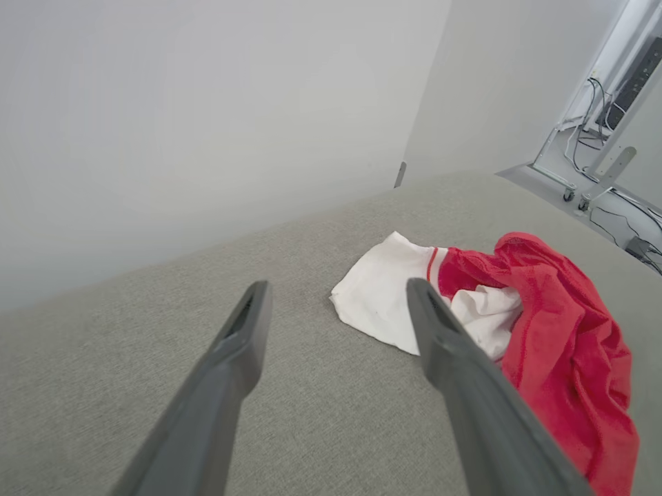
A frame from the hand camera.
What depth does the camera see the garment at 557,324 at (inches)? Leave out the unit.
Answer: 10.3
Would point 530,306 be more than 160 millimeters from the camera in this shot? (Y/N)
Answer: Y
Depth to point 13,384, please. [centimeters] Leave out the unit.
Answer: 26.3
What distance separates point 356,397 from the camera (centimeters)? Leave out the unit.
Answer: 27.7
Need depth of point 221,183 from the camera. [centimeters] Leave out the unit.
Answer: 50.5
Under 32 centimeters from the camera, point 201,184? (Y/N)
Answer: N
